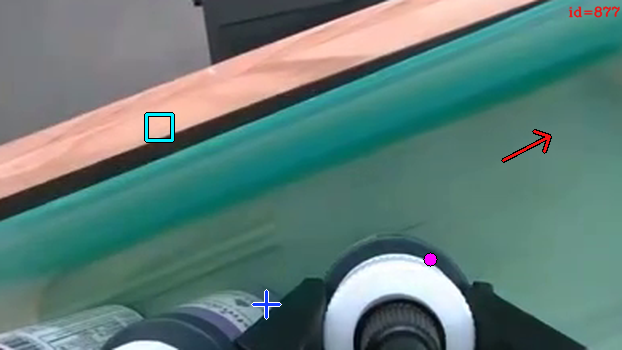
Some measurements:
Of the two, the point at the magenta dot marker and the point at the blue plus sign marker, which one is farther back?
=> The point at the blue plus sign marker
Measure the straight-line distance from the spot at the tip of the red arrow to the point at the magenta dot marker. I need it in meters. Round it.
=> About 0.10 meters
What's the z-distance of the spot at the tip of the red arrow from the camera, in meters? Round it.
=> About 0.18 meters
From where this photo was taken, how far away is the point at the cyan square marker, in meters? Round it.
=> About 0.20 meters
